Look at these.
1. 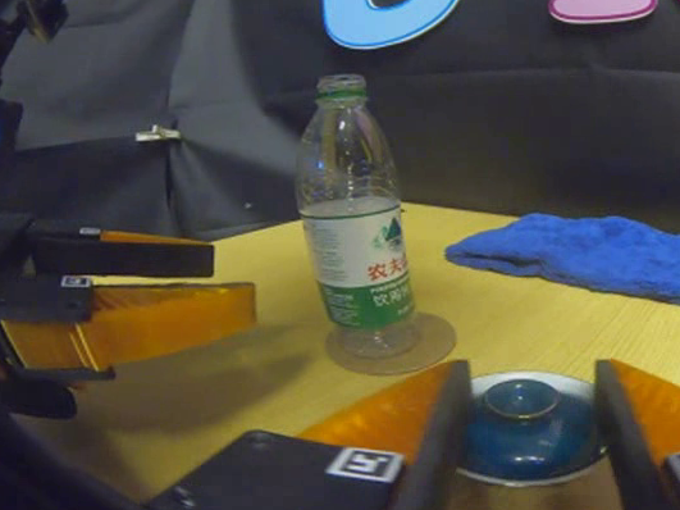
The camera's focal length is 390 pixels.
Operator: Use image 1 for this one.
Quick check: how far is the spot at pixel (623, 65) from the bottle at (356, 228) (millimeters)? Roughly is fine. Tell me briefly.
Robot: Somewhere around 360 mm.
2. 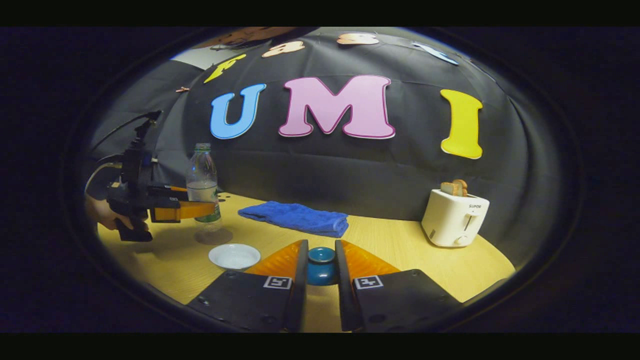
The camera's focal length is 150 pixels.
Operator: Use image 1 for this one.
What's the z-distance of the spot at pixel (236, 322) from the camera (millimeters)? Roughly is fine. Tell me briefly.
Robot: Maybe 217 mm.
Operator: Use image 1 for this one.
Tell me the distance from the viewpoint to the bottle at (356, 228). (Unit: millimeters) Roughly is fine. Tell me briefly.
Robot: 225 mm from the camera.
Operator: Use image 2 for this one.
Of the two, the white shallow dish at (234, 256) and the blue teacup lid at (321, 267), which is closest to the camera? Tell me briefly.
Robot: The nearer one is the blue teacup lid.
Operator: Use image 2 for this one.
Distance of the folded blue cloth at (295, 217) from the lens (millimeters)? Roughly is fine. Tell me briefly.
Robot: Somewhere near 452 mm.
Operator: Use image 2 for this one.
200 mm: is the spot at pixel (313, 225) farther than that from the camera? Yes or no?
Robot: Yes.
